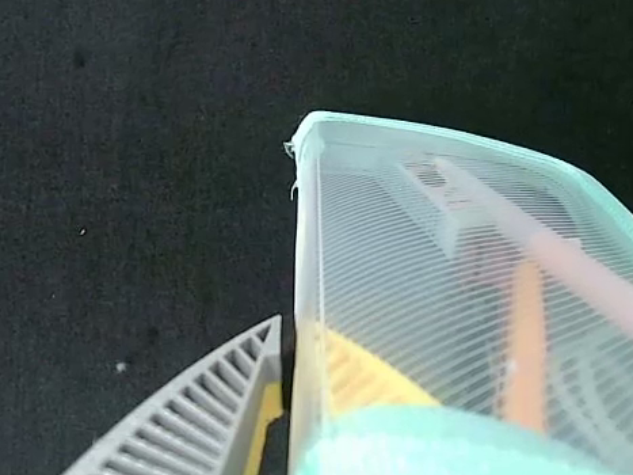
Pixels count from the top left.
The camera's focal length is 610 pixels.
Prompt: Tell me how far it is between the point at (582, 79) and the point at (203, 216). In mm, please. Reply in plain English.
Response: It comes to 139 mm.

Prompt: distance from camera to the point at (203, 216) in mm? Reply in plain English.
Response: That's 221 mm.

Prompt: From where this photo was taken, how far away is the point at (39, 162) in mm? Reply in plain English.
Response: Estimated at 217 mm.

